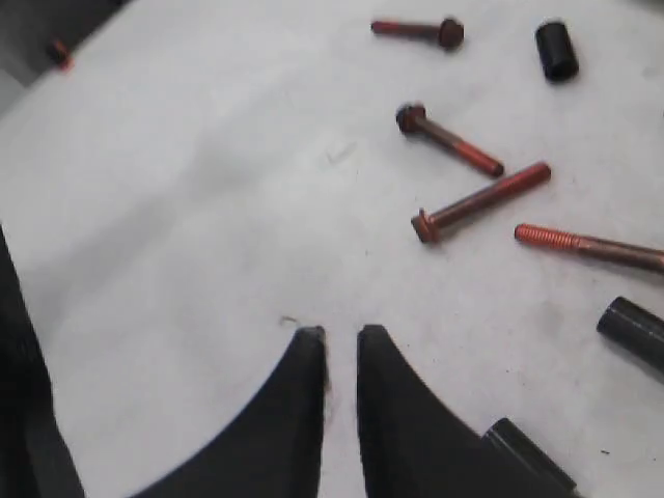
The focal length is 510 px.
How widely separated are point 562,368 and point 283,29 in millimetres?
341

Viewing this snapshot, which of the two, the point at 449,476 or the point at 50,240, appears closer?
the point at 449,476

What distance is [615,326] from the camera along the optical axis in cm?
20.7

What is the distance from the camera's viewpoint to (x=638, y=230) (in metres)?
0.23

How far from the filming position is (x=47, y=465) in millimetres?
303

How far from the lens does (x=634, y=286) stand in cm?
22.4

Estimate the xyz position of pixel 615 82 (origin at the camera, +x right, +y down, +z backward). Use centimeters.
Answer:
(15.1, -7.8, -27.7)

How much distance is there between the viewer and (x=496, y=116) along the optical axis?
0.30 meters

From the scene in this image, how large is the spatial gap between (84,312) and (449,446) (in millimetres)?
348

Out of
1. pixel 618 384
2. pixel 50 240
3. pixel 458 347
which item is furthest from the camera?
pixel 50 240

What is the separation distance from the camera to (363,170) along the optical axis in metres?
0.32

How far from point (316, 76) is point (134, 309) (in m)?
0.21

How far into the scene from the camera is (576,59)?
0.936 ft

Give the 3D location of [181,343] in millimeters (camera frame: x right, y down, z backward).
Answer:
(-94, 71, -312)

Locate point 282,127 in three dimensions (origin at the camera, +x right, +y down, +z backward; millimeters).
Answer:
(-39, -73, -372)

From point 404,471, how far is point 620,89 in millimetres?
273

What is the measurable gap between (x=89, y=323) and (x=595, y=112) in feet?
1.12

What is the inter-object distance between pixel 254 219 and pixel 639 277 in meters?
0.22

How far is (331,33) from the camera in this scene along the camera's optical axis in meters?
0.40

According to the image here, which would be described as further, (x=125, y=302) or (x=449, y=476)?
(x=125, y=302)

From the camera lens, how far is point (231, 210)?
351mm

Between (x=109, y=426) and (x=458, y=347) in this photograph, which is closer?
(x=458, y=347)

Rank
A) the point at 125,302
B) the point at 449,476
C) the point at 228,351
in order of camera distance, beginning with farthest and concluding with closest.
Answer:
the point at 125,302 → the point at 228,351 → the point at 449,476
